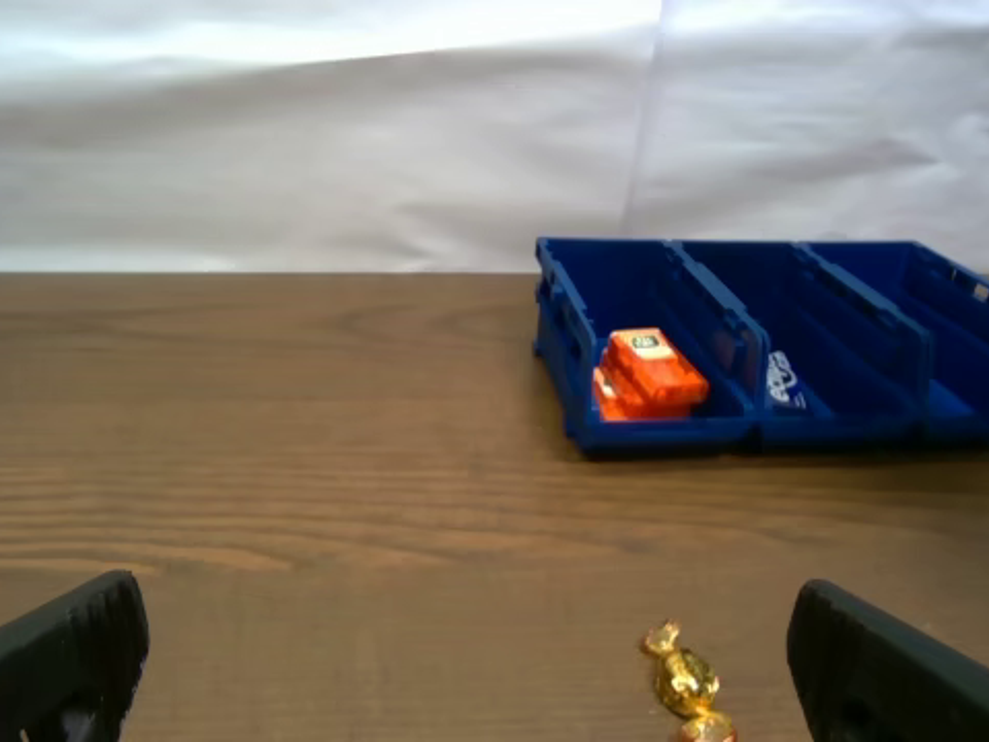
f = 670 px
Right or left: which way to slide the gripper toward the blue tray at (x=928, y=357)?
right
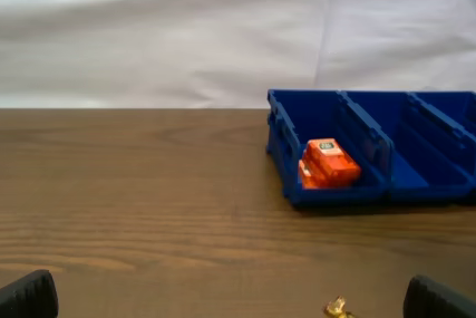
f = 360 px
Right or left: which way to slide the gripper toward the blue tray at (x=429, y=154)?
right
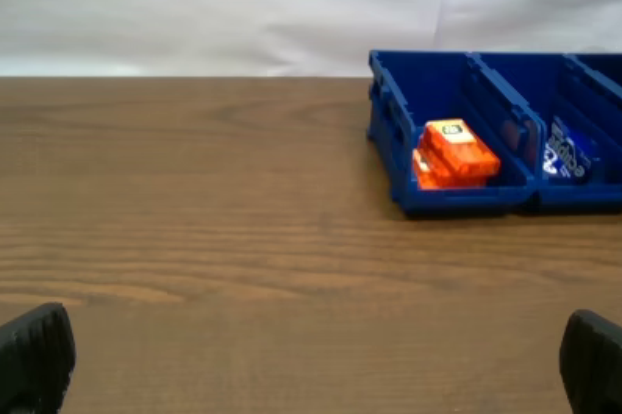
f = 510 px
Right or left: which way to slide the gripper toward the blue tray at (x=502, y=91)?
right
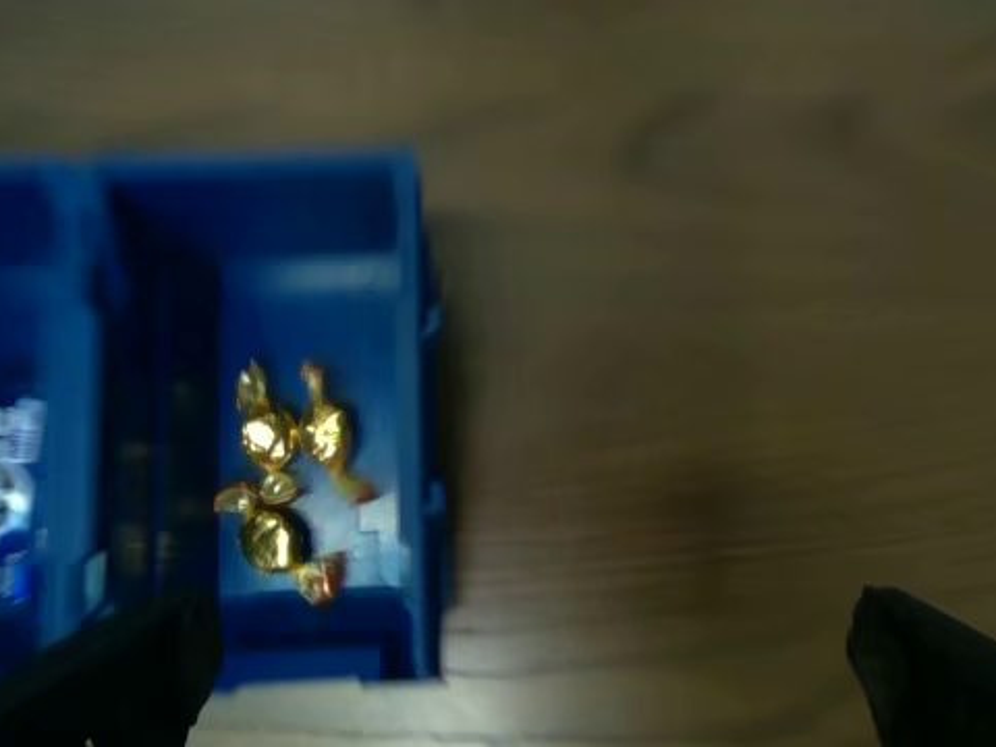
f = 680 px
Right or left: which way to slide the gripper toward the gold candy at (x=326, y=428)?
left
